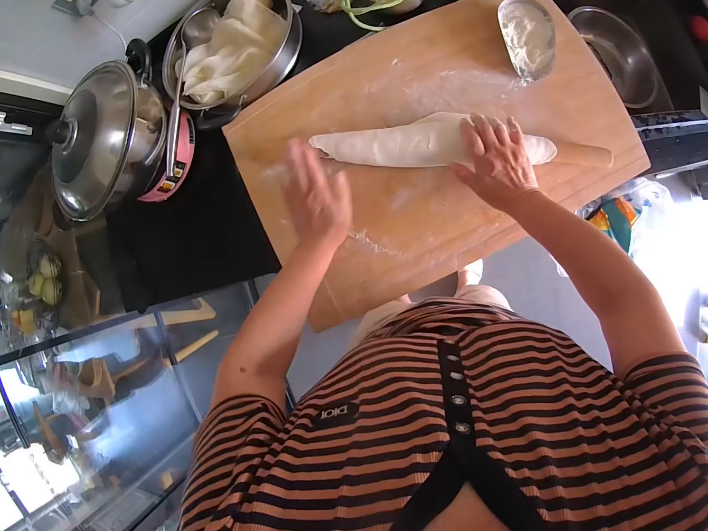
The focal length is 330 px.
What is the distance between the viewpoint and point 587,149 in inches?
14.62

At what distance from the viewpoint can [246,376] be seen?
31.8 cm

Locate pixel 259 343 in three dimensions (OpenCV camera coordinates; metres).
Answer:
(-0.104, 0.086, 0.344)

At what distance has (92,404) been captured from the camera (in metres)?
1.165

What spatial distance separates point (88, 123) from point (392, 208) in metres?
0.489

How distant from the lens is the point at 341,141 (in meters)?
0.432

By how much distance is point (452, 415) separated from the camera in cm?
19.8

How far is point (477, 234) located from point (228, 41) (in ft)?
1.777

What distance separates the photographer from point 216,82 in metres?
0.447

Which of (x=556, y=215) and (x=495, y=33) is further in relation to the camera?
(x=495, y=33)

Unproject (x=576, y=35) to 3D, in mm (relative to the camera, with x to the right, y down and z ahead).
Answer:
(378, -393, 353)

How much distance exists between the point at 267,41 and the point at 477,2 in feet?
1.179

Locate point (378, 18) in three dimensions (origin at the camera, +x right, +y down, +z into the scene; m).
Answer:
(0.039, -0.416, 0.433)

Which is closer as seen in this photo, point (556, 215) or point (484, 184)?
point (556, 215)

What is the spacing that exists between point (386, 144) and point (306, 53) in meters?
0.286

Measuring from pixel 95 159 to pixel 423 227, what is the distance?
520 mm

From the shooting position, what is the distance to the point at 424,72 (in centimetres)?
43.2

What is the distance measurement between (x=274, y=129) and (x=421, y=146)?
9.42 inches

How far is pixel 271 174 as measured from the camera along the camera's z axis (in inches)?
19.12

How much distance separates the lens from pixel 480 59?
407 millimetres
